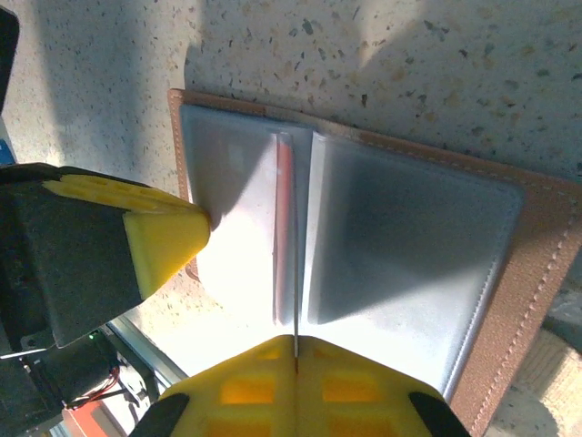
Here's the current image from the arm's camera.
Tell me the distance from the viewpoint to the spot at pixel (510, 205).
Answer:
approx. 0.085 m
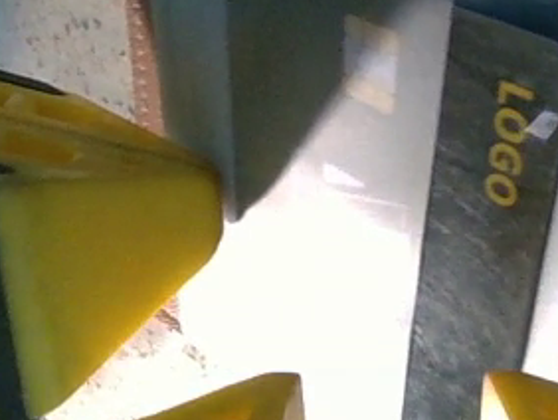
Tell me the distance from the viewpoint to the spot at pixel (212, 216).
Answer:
approx. 0.128 m
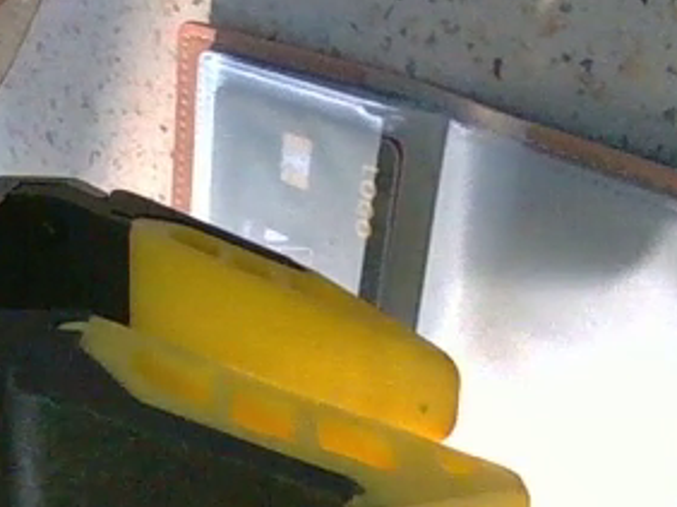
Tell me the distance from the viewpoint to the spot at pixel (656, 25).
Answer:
approx. 0.153 m
